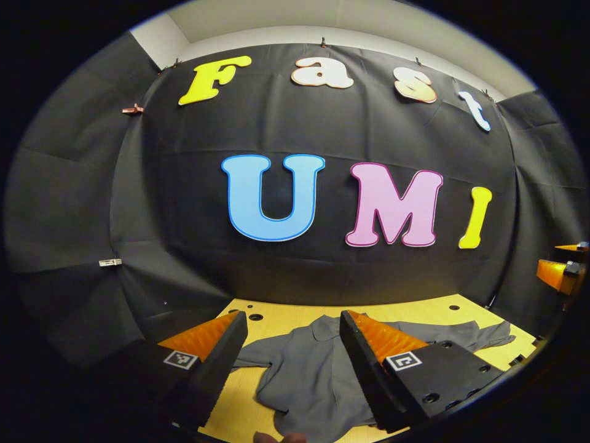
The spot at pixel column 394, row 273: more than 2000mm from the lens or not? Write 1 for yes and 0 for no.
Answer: 0
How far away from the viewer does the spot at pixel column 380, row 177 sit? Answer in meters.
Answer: It's 0.587m away.
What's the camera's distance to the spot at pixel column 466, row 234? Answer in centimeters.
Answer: That's 60.0cm.
